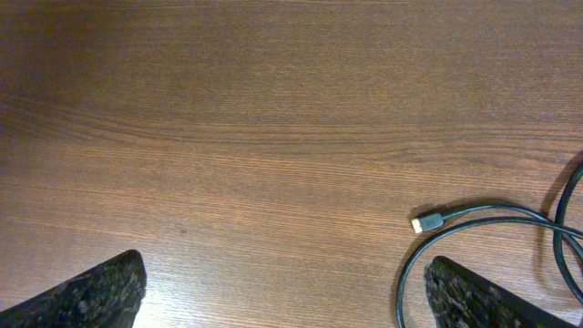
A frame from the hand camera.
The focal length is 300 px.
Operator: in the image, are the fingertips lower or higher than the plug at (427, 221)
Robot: Lower.
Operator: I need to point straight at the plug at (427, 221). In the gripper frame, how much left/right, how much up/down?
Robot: Right: 0.124 m; down: 0.094 m.
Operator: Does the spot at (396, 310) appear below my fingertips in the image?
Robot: Yes.
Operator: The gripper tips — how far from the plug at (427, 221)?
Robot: 0.215 m.
